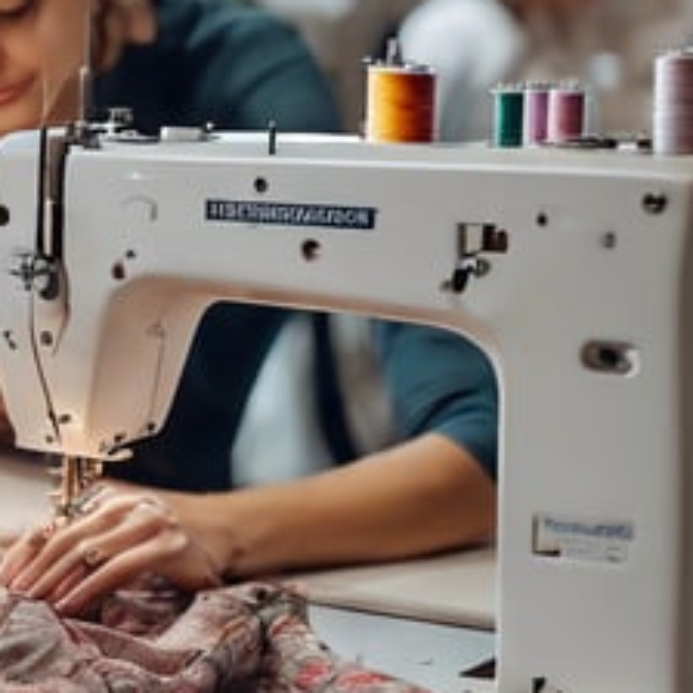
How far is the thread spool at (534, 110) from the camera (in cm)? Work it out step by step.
Edges: (537, 82), (534, 145)
Actual size ≈ 3.6 cm
Size in the image = sqrt((537 - 534)^2 + (145 - 82)^2) = 63 px
Focal length ≈ 2510 px
Distance from the camera = focal length * actual size / size in the image = 2510 * 3.6 / 63 = 143.4 cm
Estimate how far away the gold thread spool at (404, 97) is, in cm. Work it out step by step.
Edges: (396, 36), (396, 143)
Actual size ≈ 6.3 cm
Size in the image = 143 - 36 = 107 px
Distance from the camera = focal length * actual size / size in the image = 2510 * 6.3 / 107 = 147.8 cm
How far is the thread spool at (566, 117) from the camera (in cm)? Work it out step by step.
Edges: (566, 84), (566, 142)
Actual size ≈ 3.3 cm
Size in the image = 142 - 84 = 58 px
Distance from the camera = focal length * actual size / size in the image = 2510 * 3.3 / 58 = 142.8 cm
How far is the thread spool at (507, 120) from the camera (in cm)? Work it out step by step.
Edges: (508, 85), (507, 147)
Actual size ≈ 3.6 cm
Size in the image = sqrt((508 - 507)^2 + (147 - 85)^2) = 62 px
Distance from the camera = focal length * actual size / size in the image = 2510 * 3.6 / 62 = 145.7 cm
